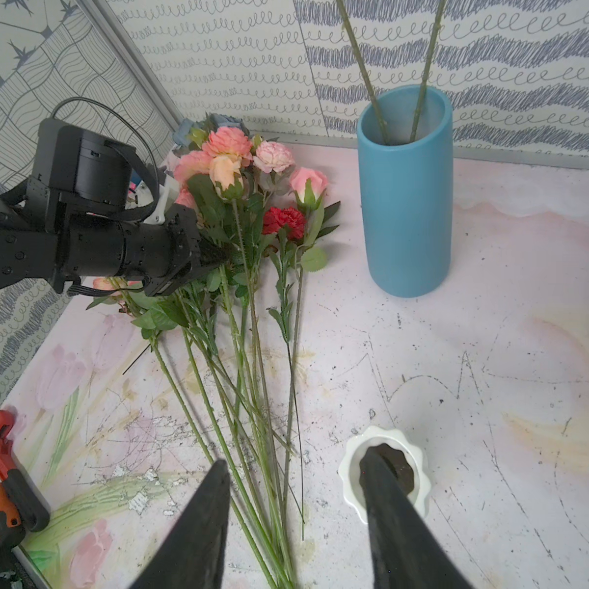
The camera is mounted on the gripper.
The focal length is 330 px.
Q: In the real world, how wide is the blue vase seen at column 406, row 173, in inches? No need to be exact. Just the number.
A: 3
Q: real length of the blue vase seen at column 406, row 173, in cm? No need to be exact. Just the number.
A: 21
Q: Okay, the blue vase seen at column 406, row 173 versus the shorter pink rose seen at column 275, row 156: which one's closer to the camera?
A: blue vase
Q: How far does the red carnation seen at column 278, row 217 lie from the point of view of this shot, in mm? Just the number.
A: 460
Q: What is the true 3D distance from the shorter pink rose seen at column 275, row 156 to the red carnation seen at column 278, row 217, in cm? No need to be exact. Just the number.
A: 9
